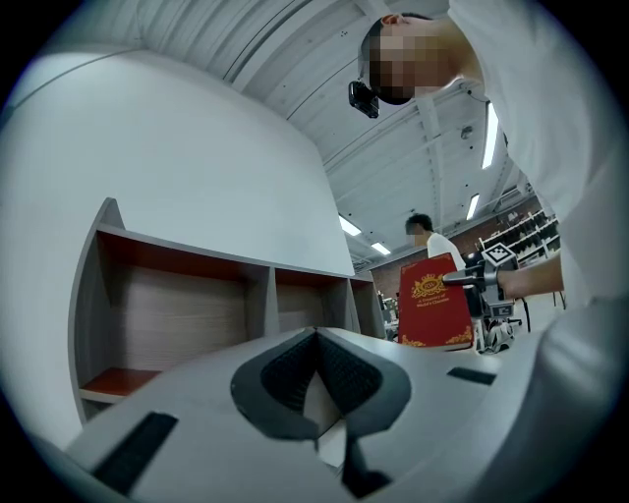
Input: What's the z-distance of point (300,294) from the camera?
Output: That's 50 centimeters.
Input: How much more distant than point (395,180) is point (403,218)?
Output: My estimate is 100 centimeters.
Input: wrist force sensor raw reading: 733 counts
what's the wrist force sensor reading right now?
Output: the wrist force sensor reads 733 counts.
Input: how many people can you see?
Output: two people
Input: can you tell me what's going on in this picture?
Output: a fisheye view past a gripper's dark jaws shows a grey shelf against a white wall, with a person in white holding a second gripper by a red book with gold decoration.
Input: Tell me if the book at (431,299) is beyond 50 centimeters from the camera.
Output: Nope.
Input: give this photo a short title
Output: gripper view by a shelf
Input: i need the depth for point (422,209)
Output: About 293 centimeters from the camera.
